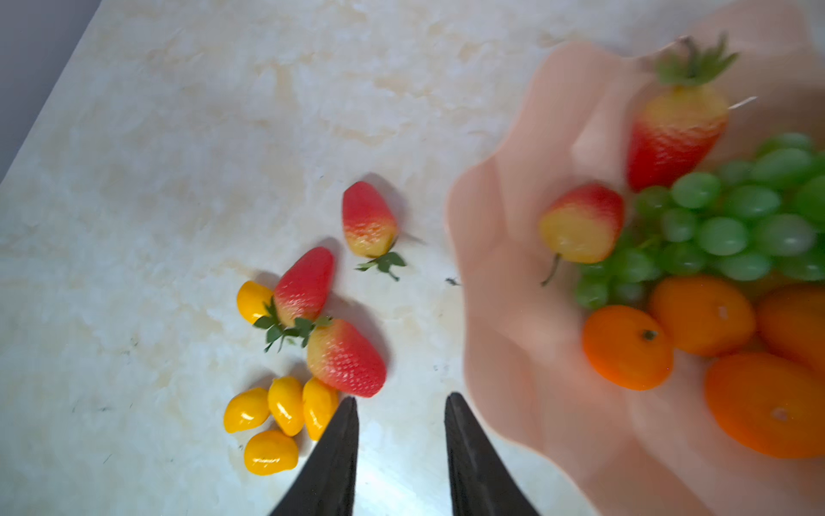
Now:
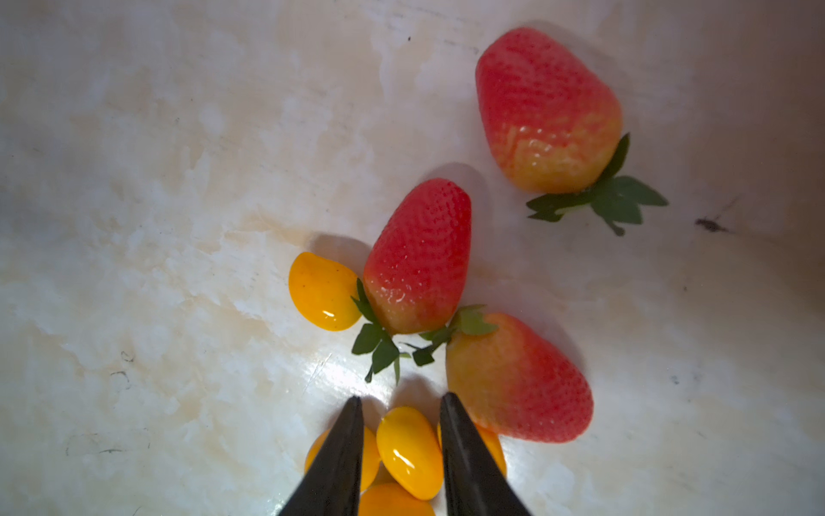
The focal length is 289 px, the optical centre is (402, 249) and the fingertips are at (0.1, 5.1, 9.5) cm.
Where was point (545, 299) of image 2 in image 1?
[374, 317]
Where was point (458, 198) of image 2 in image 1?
[327, 257]
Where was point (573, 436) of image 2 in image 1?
[372, 392]
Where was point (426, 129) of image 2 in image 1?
[324, 220]
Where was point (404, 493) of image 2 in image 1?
[280, 432]
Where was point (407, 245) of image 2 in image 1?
[295, 279]
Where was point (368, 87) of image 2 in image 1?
[298, 197]
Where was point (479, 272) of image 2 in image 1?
[340, 299]
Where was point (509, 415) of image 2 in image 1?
[330, 371]
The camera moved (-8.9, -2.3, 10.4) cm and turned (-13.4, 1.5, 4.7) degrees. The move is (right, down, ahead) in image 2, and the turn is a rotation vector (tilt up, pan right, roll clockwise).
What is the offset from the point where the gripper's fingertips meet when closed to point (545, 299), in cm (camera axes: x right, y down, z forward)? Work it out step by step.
In image 1: (374, 317)
Lens distortion: small
Without the rotation = (374, 317) rotated by (13.4, -1.5, -4.7) degrees = (370, 251)
Parallax in x = 370 - 545 = -175 px
Pixels from centre = 370 - 402 = -32 px
Depth = (focal length × move right - pixels from centre × move ahead) / parallax = (289 × (-8.9) - (-32) × 10.4) / (-175) = (-2572.1 - (-332.8)) / (-175) = -2239.3 / (-175) = 12.8 cm
Right of the camera = (x - centre x) × depth / focal length = (545 - 402) × 12.8 / 289 = 6.3 cm
Down from the camera = (y - centre y) × depth / focal length = (299 - 249) × 12.8 / 289 = 2.2 cm
From the fingertips = (right, down, depth) - fingertips = (6.3, 2.2, 12.8) - (0.1, 5.1, 9.5) = (6.2, -2.9, 3.3) cm
Between the fingers? no
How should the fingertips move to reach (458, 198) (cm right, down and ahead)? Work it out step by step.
In image 1: (327, 257)
Lens distortion: small
Without the rotation = (327, 257) rotated by (13.4, -1.5, -4.7) degrees = (315, 195)
Parallax in x = 315 - 458 = -143 px
Pixels from centre = 315 - 402 = -87 px
Depth = (focal length × move right - pixels from centre × move ahead) / parallax = (289 × (-8.9) - (-87) × 10.4) / (-143) = (-2572.1 - (-904.8)) / (-143) = -1667.3 / (-143) = 11.7 cm
Right of the camera ≈ 2.2 cm
Down from the camera ≈ -1.9 cm
From the fingertips = (right, down, depth) - fingertips = (2.2, -1.9, 11.7) - (0.1, 5.1, 9.5) = (2.1, -7.0, 2.2) cm
Between the fingers? no
